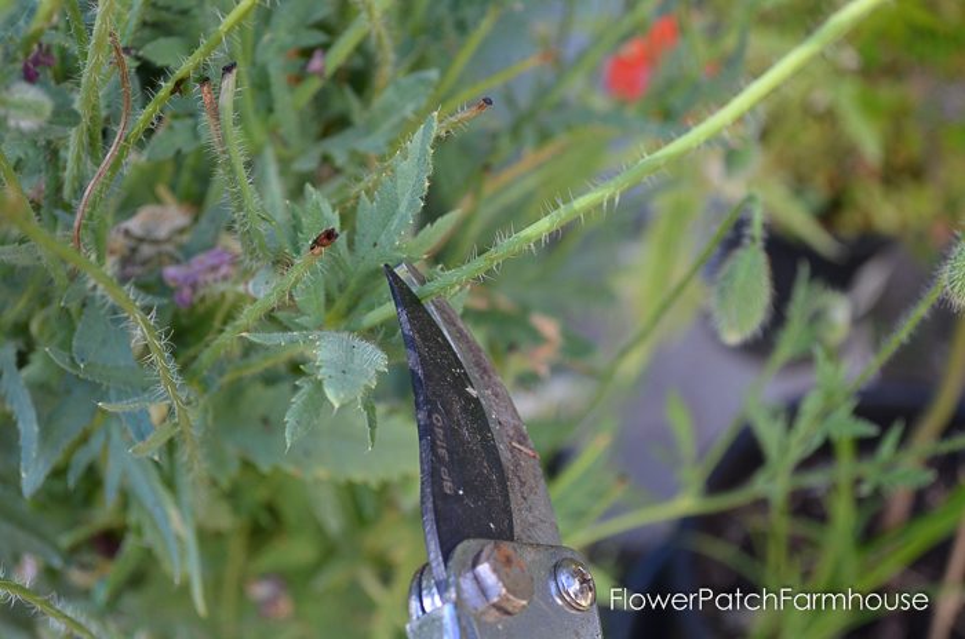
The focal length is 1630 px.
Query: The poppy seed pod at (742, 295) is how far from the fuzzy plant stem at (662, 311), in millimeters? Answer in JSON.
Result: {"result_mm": 24}
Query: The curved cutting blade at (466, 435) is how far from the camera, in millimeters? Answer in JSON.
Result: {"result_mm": 271}
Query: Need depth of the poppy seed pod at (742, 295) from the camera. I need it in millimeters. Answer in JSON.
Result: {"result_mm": 328}
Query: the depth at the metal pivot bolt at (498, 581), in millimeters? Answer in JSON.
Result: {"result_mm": 252}
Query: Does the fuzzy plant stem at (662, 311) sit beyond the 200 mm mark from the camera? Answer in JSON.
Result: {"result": true}
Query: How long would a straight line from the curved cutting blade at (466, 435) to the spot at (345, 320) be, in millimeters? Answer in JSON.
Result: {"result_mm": 32}
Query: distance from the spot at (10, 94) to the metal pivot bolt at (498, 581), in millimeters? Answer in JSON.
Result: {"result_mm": 111}
